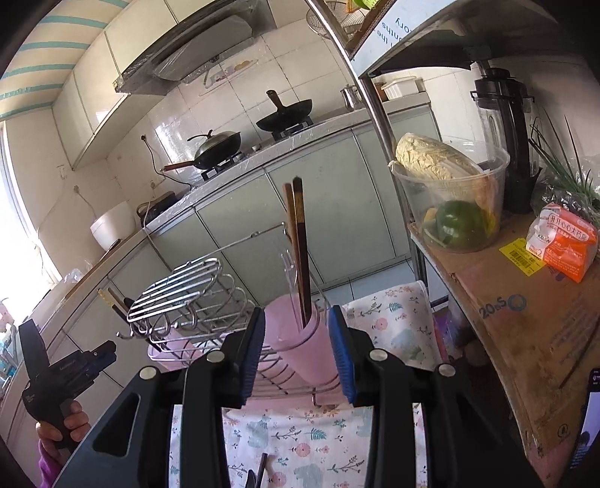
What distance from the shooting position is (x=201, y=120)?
1.24 meters

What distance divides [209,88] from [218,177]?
812 mm

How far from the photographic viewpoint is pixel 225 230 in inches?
41.02

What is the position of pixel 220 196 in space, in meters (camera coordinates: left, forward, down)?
(0.347, 0.957, -0.260)

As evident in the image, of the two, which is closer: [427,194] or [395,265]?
[427,194]

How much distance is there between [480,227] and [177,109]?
5.644 feet

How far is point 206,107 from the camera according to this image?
1191 mm

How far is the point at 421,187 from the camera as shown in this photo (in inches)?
13.80

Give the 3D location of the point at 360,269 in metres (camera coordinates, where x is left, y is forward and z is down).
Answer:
(-0.307, 1.133, 0.068)

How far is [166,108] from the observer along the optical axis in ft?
3.84

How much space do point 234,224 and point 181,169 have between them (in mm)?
817

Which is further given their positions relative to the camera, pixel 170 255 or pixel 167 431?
pixel 170 255

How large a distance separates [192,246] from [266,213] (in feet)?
1.43

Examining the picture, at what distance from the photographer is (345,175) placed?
2.918 feet

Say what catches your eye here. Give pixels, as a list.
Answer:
- orange packet (562,240)
- wire dish rack (187,296)
- blender (506,131)

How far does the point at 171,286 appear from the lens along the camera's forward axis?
22.0cm

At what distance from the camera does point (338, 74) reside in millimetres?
1068

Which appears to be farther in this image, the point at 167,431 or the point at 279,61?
the point at 279,61
